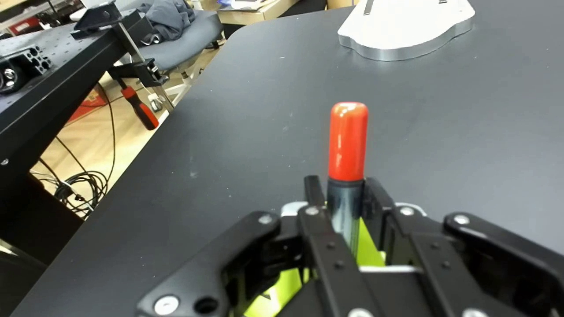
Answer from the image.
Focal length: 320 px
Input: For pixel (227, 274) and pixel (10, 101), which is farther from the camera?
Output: pixel (10, 101)
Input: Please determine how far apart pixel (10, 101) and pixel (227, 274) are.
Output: 432 mm
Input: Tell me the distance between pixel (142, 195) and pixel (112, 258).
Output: 83 mm
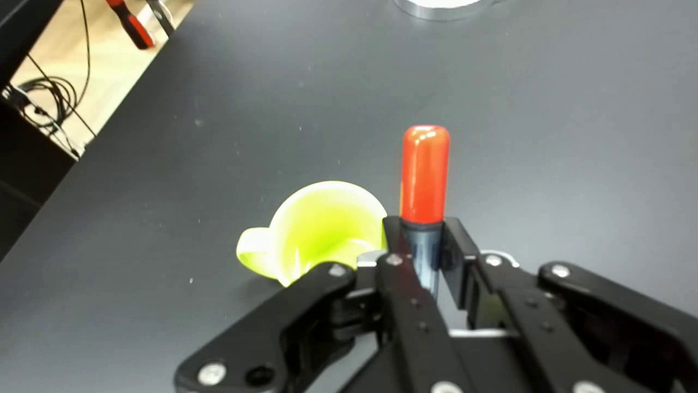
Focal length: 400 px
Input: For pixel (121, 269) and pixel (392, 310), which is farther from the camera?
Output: pixel (121, 269)
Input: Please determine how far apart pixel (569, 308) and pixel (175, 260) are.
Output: 351 mm
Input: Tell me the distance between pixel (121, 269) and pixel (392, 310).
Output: 369 mm
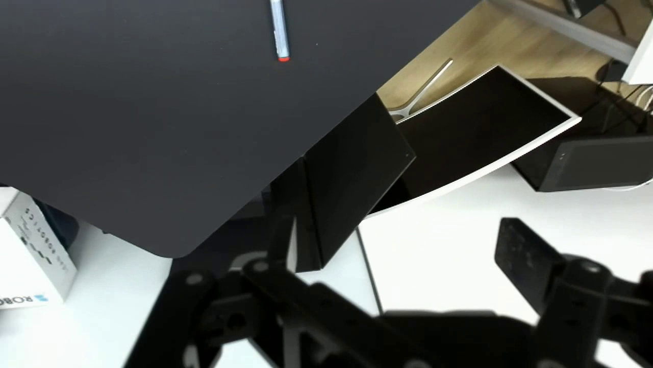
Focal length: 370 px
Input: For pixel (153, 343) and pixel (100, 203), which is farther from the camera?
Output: pixel (100, 203)
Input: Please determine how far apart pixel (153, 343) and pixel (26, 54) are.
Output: 631 mm
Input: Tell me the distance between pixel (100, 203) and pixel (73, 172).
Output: 78 mm
